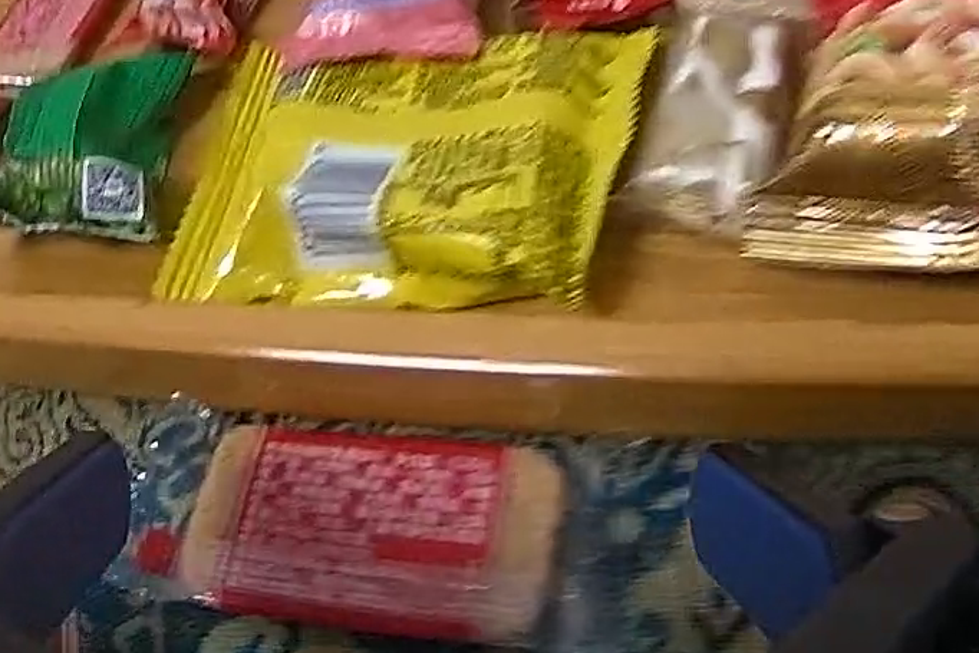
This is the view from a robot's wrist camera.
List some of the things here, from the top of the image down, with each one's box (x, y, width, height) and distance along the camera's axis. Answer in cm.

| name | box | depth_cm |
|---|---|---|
| yellow snack packet | [154, 30, 503, 279] | 19.3 |
| red gold snack bag | [136, 425, 430, 219] | 17.0 |

